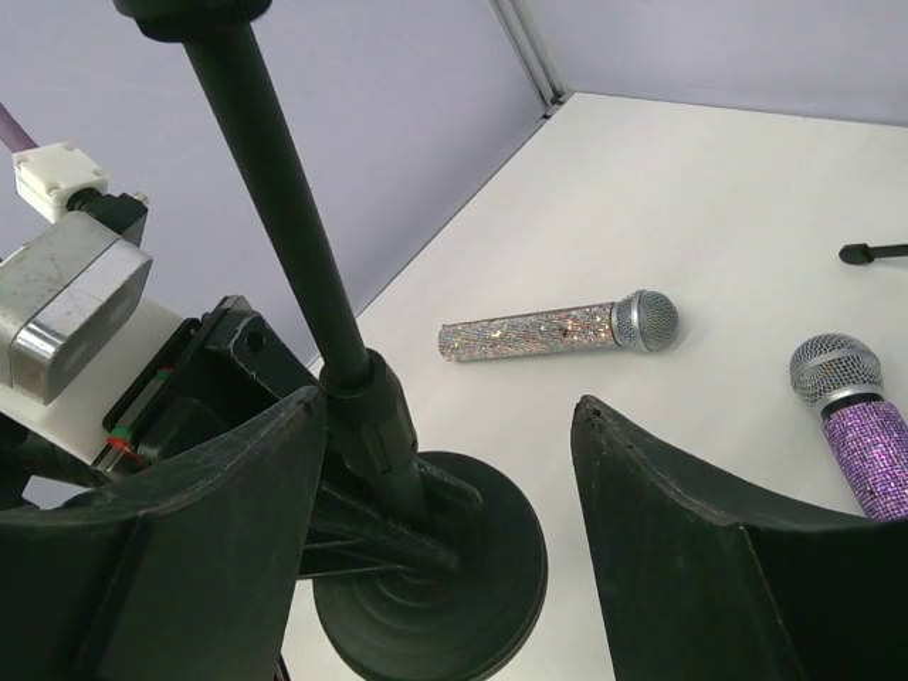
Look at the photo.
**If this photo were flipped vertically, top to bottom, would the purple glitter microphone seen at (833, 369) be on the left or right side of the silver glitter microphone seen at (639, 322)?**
Right.

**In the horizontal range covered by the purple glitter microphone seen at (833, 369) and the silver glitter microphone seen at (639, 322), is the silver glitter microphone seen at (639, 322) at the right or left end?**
Left.

